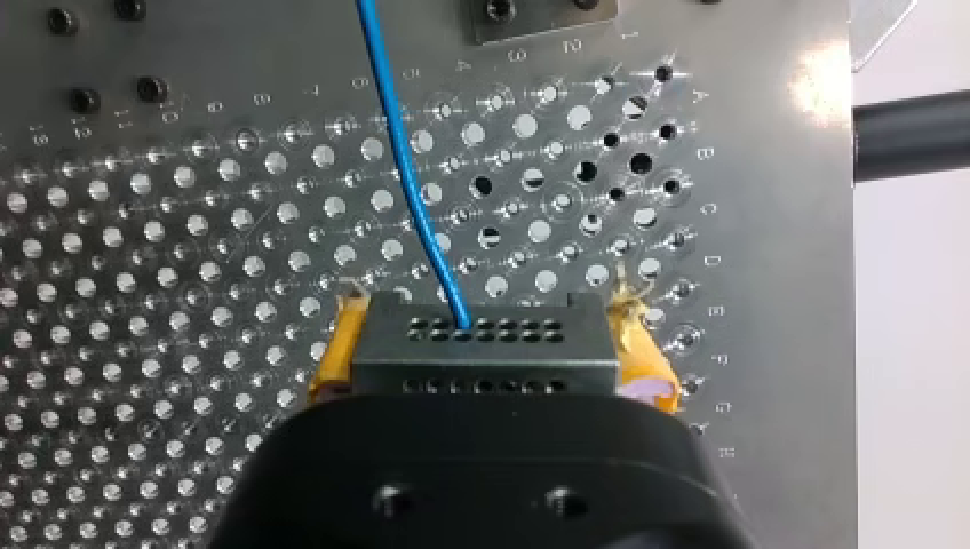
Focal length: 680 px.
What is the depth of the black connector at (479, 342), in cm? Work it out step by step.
Physical span ≈ 4.4 cm
Opposite edges: (353, 342), (612, 344)
Span in the image = √((612 − 353)² + (344 − 342)²) = 259 px
Depth = focal length × physical span / span in the image = 680 × 4.4 / 259 = 11.6 cm
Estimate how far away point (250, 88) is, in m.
0.268
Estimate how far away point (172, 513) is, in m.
0.329
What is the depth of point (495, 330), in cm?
11.9
